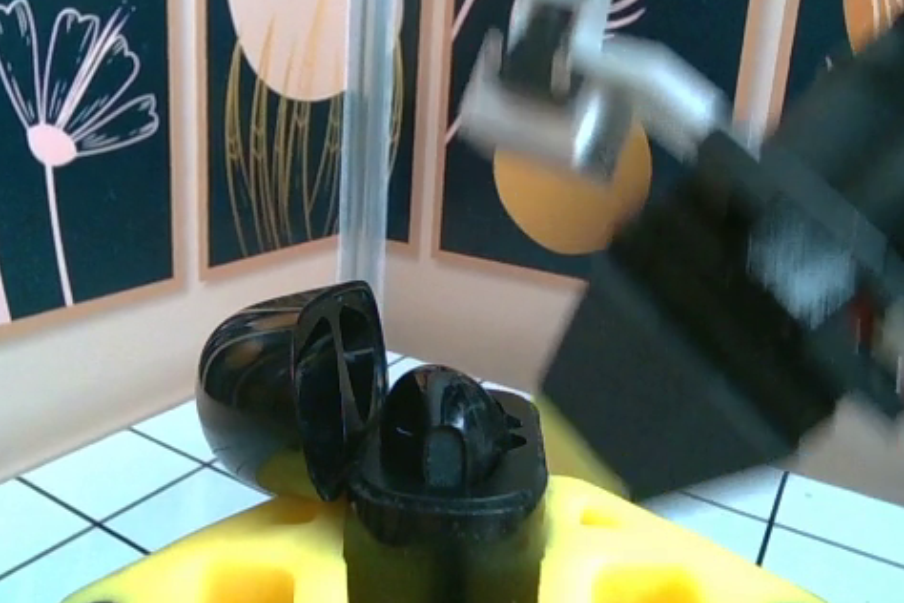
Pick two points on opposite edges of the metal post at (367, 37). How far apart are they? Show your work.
True span ≈ 5.5 cm
Opposite edges: (348, 37), (395, 39)
Span in the image = √((395 − 348)² + (39 − 37)²) = 47 px
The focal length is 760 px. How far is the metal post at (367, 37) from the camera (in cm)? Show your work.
Depth = focal length × true span ÷ span in the image = 760 × 5.5 ÷ 47 = 88.9 cm
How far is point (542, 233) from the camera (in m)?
0.83
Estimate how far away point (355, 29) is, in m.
0.87
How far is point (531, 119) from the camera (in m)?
0.20
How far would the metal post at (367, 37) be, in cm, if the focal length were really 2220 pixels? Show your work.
Depth = focal length × true span ÷ span in the image = 2220 × 5.5 ÷ 47 = 259.8 cm
